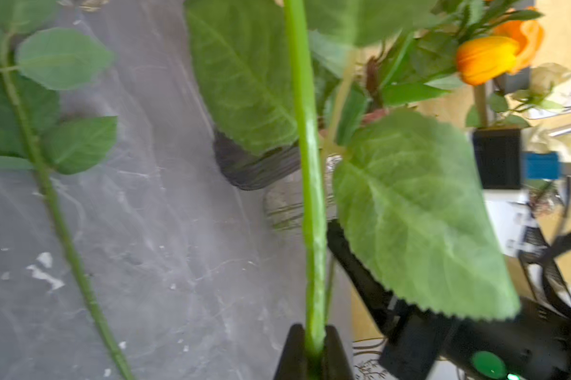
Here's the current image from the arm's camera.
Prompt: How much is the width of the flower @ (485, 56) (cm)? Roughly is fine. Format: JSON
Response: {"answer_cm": 3}

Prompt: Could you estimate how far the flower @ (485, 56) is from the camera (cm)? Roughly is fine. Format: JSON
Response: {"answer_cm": 26}

